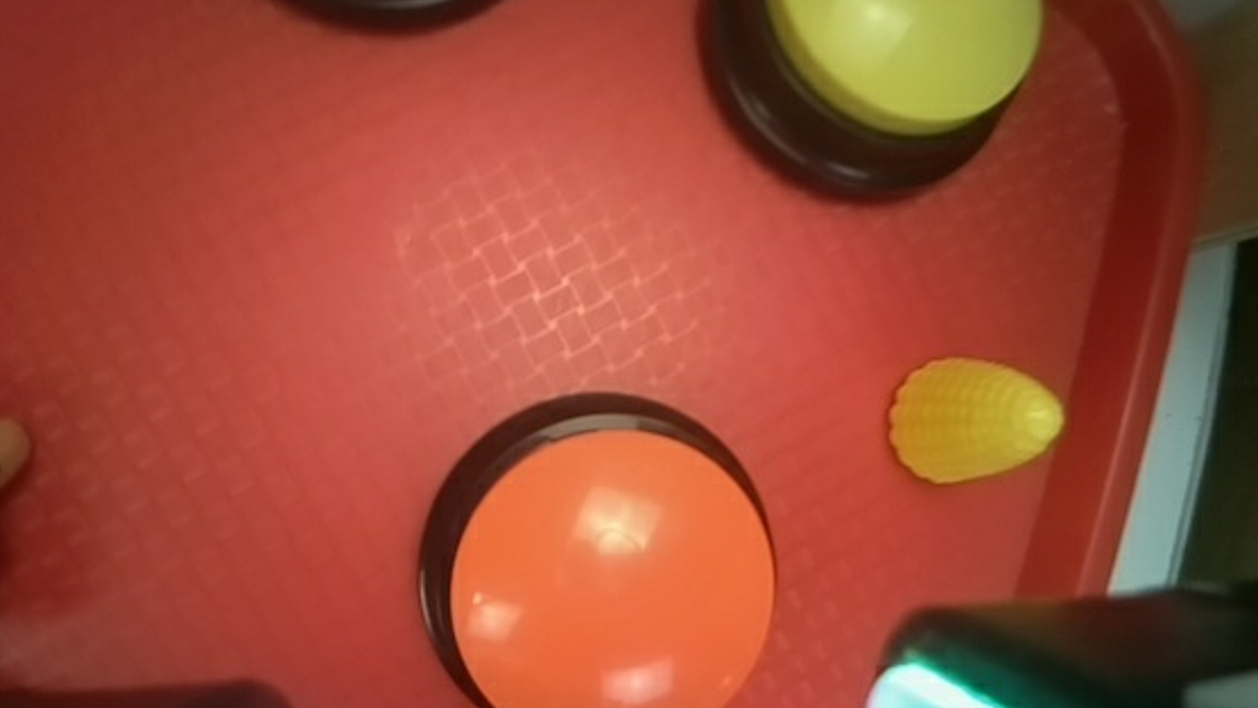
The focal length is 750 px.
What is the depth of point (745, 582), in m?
0.16
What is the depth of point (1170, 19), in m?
0.20
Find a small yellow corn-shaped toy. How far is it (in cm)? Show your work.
Location: (969, 419)
Edge pixels: (890, 420), (1062, 420)
Apparent span = 1062 - 890 = 172 px
Real span ≈ 4.2 cm
Depth = focal length × real span / apparent span = 750 × 4.2 / 172 = 18.3 cm
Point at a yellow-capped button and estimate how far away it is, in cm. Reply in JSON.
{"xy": [903, 7], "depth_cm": 16.2}
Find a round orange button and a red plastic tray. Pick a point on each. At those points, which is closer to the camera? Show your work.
Round orange button: at (612, 584), depth ≈ 15.3 cm
Red plastic tray: at (256, 249), depth ≈ 17.8 cm
Comparison: 15.3 < 17.8
Answer: round orange button
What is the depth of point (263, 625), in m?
0.18
